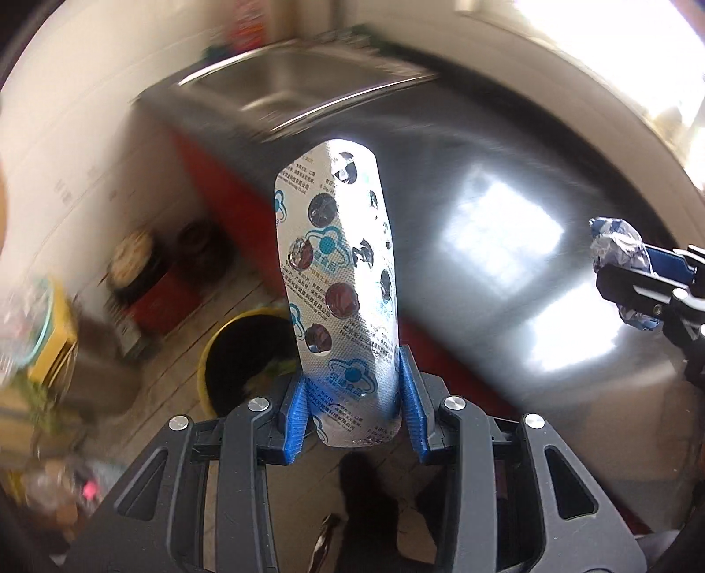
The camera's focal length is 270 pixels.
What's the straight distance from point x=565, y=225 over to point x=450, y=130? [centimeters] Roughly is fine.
20 centimeters
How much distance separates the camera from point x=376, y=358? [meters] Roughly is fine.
Looks like 0.09 meters.
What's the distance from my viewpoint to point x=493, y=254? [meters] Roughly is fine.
The depth is 0.22 meters.
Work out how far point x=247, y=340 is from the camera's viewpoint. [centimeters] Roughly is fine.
Depth: 55 centimeters.
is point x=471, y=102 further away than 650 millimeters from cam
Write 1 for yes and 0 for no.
0
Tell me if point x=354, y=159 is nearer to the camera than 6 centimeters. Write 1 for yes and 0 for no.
0
